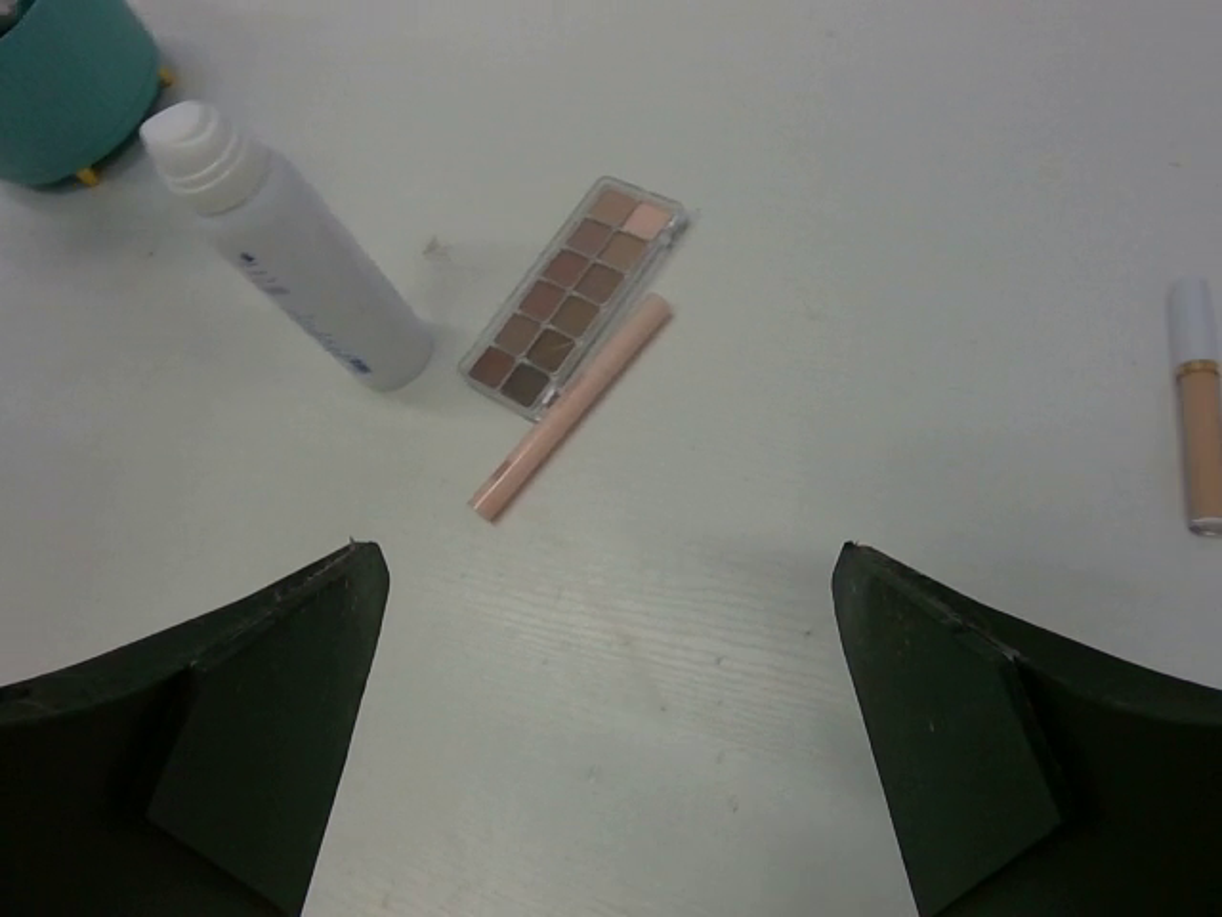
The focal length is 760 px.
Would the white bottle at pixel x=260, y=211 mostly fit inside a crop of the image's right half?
no
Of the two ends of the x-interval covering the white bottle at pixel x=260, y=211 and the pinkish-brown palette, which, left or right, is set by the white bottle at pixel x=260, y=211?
left
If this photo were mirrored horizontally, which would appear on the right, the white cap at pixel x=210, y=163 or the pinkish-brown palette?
the white cap
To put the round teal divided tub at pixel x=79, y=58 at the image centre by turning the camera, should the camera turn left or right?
left
